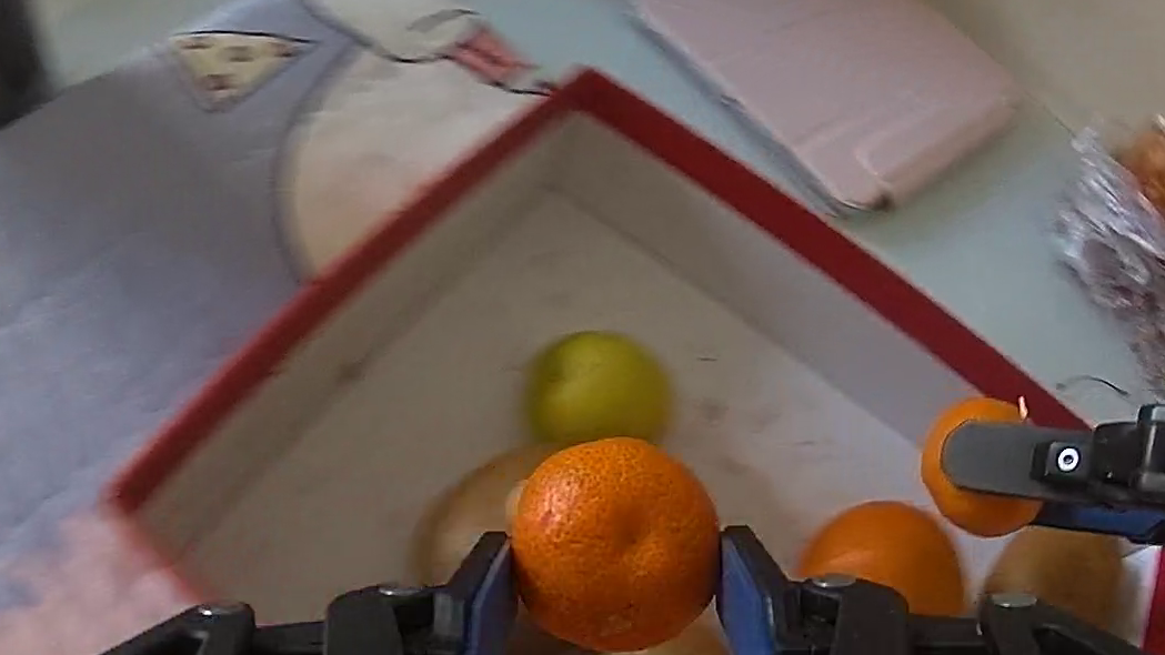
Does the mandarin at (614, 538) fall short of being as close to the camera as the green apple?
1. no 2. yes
1. no
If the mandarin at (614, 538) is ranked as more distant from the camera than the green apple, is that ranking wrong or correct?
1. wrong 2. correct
1. wrong
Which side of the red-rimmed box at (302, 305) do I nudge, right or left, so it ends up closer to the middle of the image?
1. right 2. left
2. left
